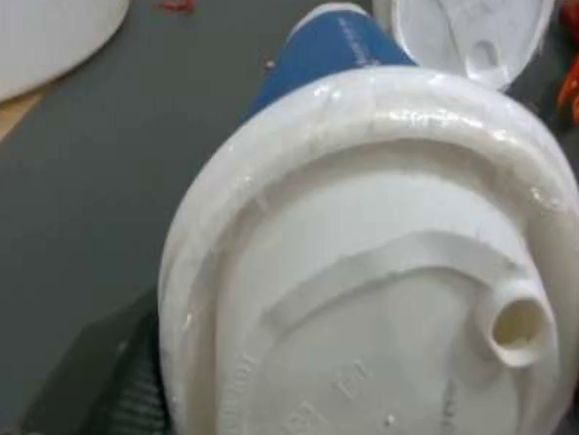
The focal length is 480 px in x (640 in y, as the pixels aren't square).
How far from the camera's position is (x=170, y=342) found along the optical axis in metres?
0.099

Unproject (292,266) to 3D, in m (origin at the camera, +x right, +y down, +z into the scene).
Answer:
(0.001, 0.007, 0.086)

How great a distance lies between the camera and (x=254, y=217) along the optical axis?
9.3 cm

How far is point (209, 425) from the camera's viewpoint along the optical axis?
0.347 feet

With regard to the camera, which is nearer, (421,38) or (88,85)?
(421,38)

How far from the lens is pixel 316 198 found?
89 mm

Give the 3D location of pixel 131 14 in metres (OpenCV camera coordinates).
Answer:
(-0.101, -0.098, 0.320)

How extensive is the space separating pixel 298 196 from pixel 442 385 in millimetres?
40

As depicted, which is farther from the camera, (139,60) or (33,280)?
(139,60)

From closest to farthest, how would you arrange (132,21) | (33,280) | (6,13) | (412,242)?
(412,242)
(33,280)
(6,13)
(132,21)

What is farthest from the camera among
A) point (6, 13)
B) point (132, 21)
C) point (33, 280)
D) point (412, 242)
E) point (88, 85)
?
point (132, 21)

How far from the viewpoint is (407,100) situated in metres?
0.085

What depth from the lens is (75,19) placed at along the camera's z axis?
9.38 inches

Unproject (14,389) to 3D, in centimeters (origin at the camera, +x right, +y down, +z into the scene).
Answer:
(-8.5, 4.0, 15.5)

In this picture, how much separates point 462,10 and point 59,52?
191 millimetres

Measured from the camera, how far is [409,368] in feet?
0.299

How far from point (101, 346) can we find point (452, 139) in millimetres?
74

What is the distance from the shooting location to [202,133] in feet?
0.795

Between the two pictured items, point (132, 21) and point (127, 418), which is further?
point (132, 21)

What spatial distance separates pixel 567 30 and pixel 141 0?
0.299 metres

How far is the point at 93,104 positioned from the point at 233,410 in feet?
0.644

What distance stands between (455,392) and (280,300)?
0.039m

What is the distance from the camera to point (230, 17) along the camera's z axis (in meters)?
0.326
